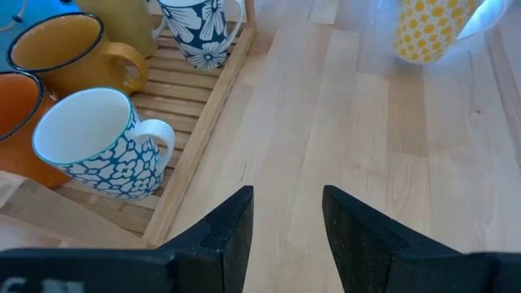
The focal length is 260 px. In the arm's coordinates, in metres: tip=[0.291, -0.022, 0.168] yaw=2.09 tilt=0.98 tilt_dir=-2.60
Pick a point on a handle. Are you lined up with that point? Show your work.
Handle: at (118, 50)
Going straight down, the gripper lands at: (280, 277)
Error right in the picture ≈ -0.191 m
Error up in the picture ≈ 0.238 m
Picture right, in the arm's axes = (cos(yaw), sin(yaw)) = (cos(2.09), sin(2.09)) = (-0.496, 0.868)
Picture up, in the arm's axes = (-sin(yaw), cos(yaw)) = (-0.868, -0.496)
Move = error right · picture right + error up · picture up = -0.191 · (-0.496, 0.868) + 0.238 · (-0.868, -0.496) = (-0.112, -0.284) m
Goal = tip + move = (0.291, -0.022) + (-0.112, -0.284) = (0.179, -0.306) m
Length of the move = √((-0.112)² + (-0.284)²) = 0.305 m
Lined up (within 0.02 m)? 0.305 ≥ 0.02, so no
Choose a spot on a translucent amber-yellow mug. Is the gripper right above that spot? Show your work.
Translucent amber-yellow mug: at (433, 19)
Going straight down, the gripper lands at: (280, 277)
Error right in the picture ≈ 0.189 m
Error up in the picture ≈ 0.257 m
Picture right, in the arm's axes = (cos(yaw), sin(yaw)) = (cos(2.09), sin(2.09)) = (-0.496, 0.868)
Picture up, in the arm's axes = (-sin(yaw), cos(yaw)) = (-0.868, -0.496)
Move = error right · picture right + error up · picture up = 0.189 · (-0.496, 0.868) + 0.257 · (-0.868, -0.496) = (-0.317, 0.037) m
Goal = tip + move = (0.291, -0.022) + (-0.317, 0.037) = (-0.026, 0.015) m
Length of the move = √((-0.317)² + 0.037²) = 0.319 m
Lined up (within 0.02 m)? 0.319 ≥ 0.02, so no
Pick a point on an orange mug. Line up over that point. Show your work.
Orange mug: at (26, 102)
Going straight down, the gripper lands at: (280, 277)
Error right in the picture ≈ -0.274 m
Error up in the picture ≈ 0.161 m
Picture right, in the arm's axes = (cos(yaw), sin(yaw)) = (cos(2.09), sin(2.09)) = (-0.496, 0.868)
Picture up, in the arm's axes = (-sin(yaw), cos(yaw)) = (-0.868, -0.496)
Move = error right · picture right + error up · picture up = -0.274 · (-0.496, 0.868) + 0.161 · (-0.868, -0.496) = (-0.004, -0.318) m
Goal = tip + move = (0.291, -0.022) + (-0.004, -0.318) = (0.287, -0.340) m
Length of the move = √((-0.004)² + (-0.318)²) = 0.318 m
Lined up before the move (within 0.02 m)? 0.318 ≥ 0.02, so no
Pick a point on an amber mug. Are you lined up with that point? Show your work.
Amber mug: at (62, 50)
Going straight down, the gripper lands at: (280, 277)
Error right in the picture ≈ -0.279 m
Error up in the picture ≈ 0.260 m
Picture right, in the arm's axes = (cos(yaw), sin(yaw)) = (cos(2.09), sin(2.09)) = (-0.496, 0.868)
Picture up, in the arm's axes = (-sin(yaw), cos(yaw)) = (-0.868, -0.496)
Move = error right · picture right + error up · picture up = -0.279 · (-0.496, 0.868) + 0.260 · (-0.868, -0.496) = (-0.087, -0.371) m
Goal = tip + move = (0.291, -0.022) + (-0.087, -0.371) = (0.204, -0.393) m
Length of the move = √((-0.087)² + (-0.371)²) = 0.381 m
Lined up (within 0.02 m)? 0.381 ≥ 0.02, so no
